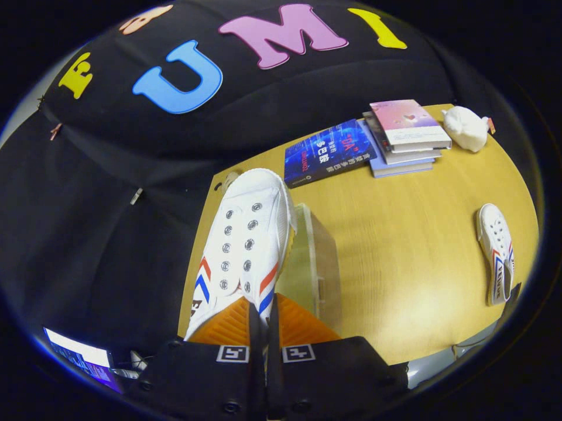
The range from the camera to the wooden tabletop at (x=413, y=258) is 0.296 m.
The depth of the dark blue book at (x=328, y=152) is 0.485 m.
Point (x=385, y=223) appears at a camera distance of 0.370 m.
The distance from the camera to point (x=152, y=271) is 0.770 m.
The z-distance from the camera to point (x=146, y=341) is 0.523 m.
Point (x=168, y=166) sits 0.858 m from the camera.
